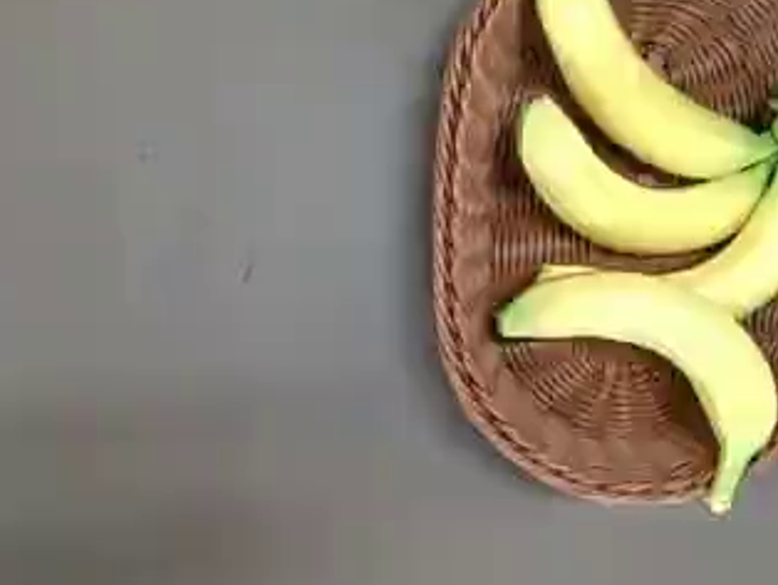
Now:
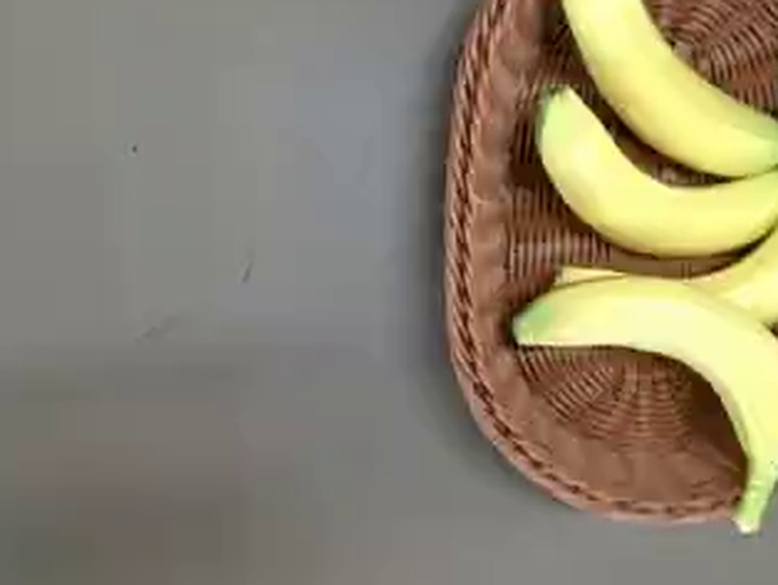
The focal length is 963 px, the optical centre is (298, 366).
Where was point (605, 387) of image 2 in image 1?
[585, 378]
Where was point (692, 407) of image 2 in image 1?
[667, 396]
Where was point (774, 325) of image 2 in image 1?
[743, 318]
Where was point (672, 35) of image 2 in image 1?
[645, 48]
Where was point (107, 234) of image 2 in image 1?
[116, 236]
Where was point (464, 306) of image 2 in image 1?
[451, 300]
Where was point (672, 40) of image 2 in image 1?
[645, 52]
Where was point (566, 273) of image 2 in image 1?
[547, 270]
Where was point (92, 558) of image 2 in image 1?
[102, 544]
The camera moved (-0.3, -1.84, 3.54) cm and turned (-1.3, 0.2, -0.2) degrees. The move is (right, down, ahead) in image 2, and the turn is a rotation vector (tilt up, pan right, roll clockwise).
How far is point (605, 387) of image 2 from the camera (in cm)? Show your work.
Match in image 1: (585, 378)
Lens distortion: small
Without the rotation = (585, 378) rotated by (1.3, -0.2, 0.2) degrees = (581, 357)
Shift in y = 357 − 387 = -30 px
Pixels from centre = 357 − 366 = -9 px
Depth = (focal length × move down − pixels from centre × move ahead) / shift = (963 × (-1.84) − (-9) × 3.54) / (-30) = (-1771.92 − (-31.86)) / (-30) = -1740.06 / (-30) = 58.0 cm
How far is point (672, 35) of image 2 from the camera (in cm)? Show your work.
Match in image 1: (645, 48)
Lens distortion: small
Without the rotation = (645, 48) rotated by (1.3, -0.2, 0.2) degrees = (645, 25)
Shift in x = 645 − 672 = -27 px
Pixels from centre = 645 − 298 = 347 px
Depth = (focal length × move right − pixels from centre × move ahead) / shift = (963 × (-0.3) − 347 × 3.54) / (-27) = (-288.9 − 1228.38) / (-27) = -1517.28 / (-27) = 56.2 cm
